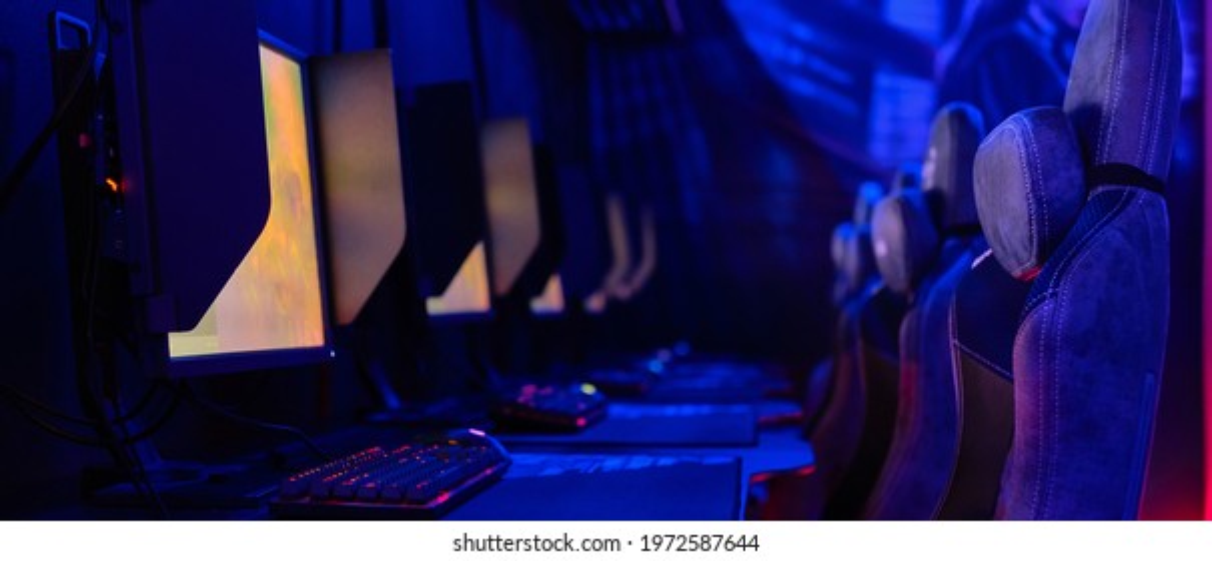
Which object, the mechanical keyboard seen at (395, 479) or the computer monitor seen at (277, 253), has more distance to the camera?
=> the computer monitor
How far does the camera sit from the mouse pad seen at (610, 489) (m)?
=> about 1.92 meters
